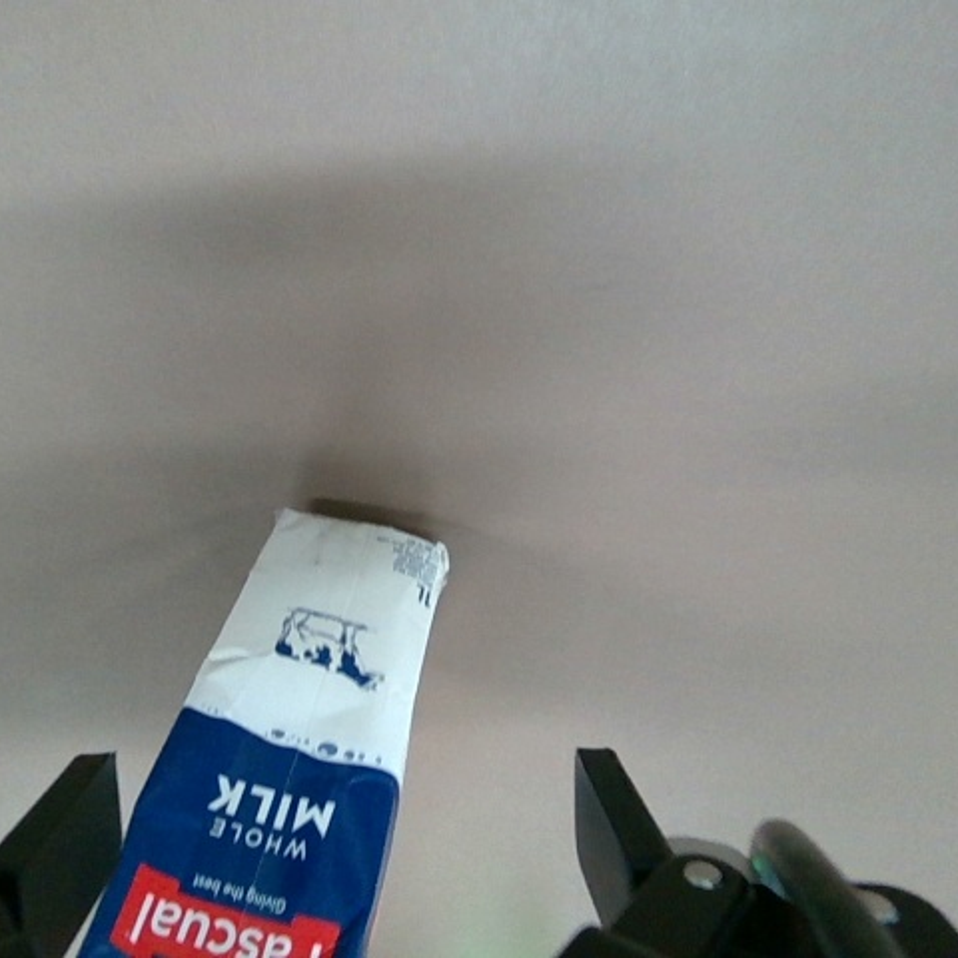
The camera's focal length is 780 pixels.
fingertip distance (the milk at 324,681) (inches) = 2
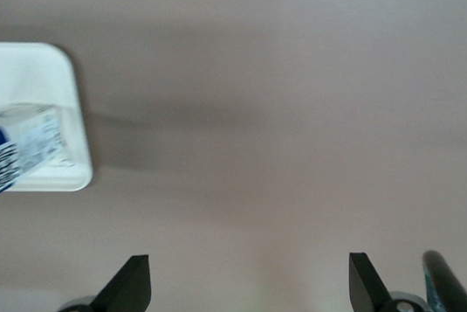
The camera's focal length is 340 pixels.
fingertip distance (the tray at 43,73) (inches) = 17
